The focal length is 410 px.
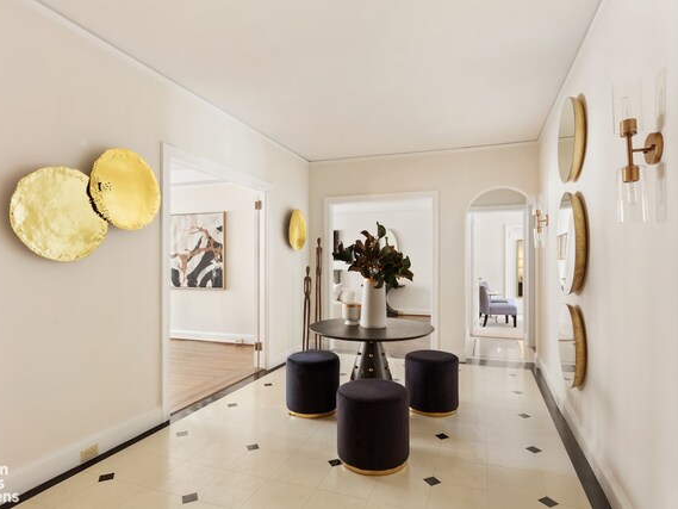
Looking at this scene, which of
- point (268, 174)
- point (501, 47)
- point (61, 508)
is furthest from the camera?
point (268, 174)

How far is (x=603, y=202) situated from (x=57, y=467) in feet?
12.2

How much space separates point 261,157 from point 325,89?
5.06 ft

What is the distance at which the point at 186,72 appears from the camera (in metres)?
3.34

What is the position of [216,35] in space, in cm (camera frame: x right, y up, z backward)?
(-84, 150, -282)

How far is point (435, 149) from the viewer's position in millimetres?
5515

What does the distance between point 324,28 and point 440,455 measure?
3.02 meters

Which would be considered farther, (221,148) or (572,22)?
(221,148)

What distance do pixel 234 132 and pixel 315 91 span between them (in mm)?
1157

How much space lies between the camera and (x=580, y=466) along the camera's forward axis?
2.67 m

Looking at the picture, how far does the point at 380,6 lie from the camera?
2.49 m

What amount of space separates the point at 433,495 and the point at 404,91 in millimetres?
3161

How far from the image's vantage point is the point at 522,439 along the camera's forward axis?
309 centimetres

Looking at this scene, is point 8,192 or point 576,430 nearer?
point 8,192

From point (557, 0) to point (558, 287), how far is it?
240 centimetres

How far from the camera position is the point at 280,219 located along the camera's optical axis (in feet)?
17.8

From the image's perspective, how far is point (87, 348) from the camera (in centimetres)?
277

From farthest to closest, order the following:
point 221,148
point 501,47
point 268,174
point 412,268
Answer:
point 412,268 → point 268,174 → point 221,148 → point 501,47

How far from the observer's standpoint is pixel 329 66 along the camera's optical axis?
3246mm

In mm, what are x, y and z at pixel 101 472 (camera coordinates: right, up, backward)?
(-1505, -1385, -2633)

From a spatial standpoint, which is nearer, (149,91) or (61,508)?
(61,508)

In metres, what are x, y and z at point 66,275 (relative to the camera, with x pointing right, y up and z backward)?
(-1.72, -0.14, -2.62)

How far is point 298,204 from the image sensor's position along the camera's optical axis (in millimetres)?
5950
